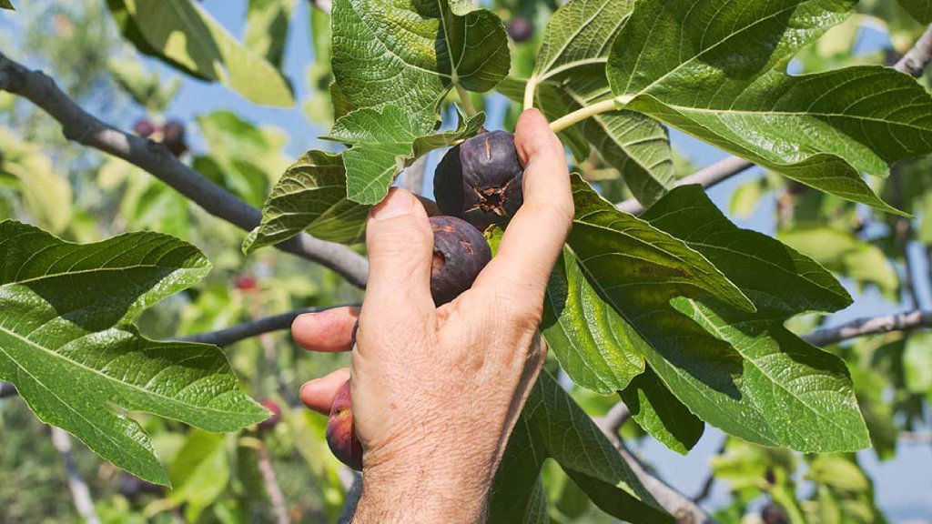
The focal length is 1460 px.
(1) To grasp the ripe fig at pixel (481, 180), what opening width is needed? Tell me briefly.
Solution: About 4.2 centimetres, judging by the image.
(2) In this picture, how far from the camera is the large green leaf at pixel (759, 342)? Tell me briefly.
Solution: I'd say 66.6 centimetres.
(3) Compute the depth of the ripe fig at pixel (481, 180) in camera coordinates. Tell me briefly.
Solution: About 62.1 centimetres from the camera.
